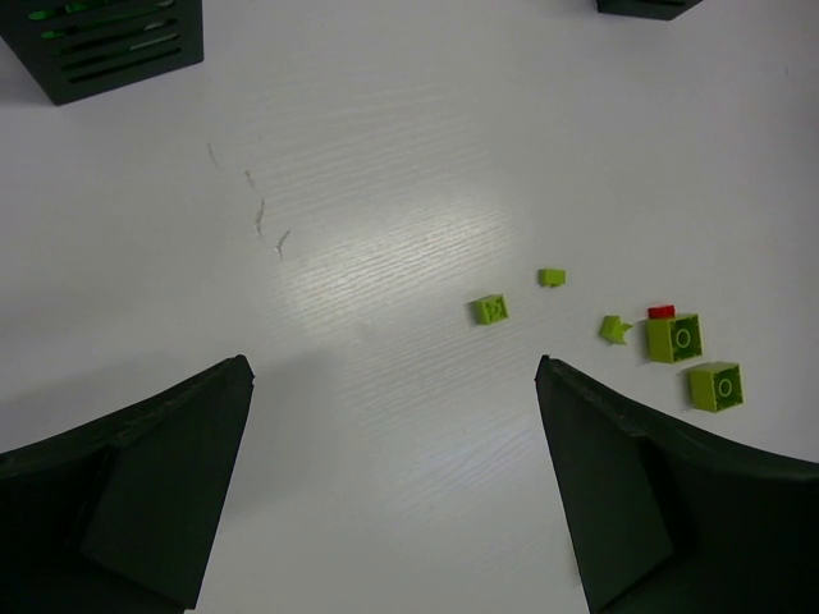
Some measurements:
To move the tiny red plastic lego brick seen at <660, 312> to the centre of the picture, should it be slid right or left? left
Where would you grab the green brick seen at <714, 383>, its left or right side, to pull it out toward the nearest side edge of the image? right
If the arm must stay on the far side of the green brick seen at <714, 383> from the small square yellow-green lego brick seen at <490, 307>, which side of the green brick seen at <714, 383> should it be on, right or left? right
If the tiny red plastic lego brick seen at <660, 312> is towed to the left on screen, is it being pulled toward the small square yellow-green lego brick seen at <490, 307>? yes
